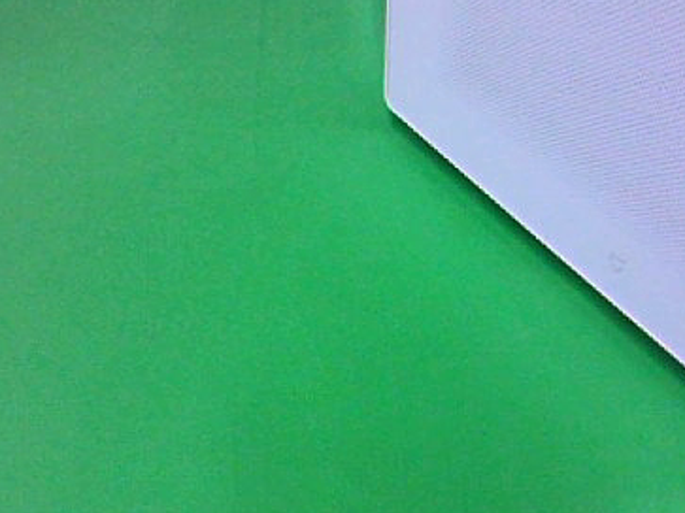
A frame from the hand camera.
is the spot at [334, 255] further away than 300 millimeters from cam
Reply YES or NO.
YES

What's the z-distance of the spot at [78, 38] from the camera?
632 millimeters

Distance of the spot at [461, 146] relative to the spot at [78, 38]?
286 millimeters

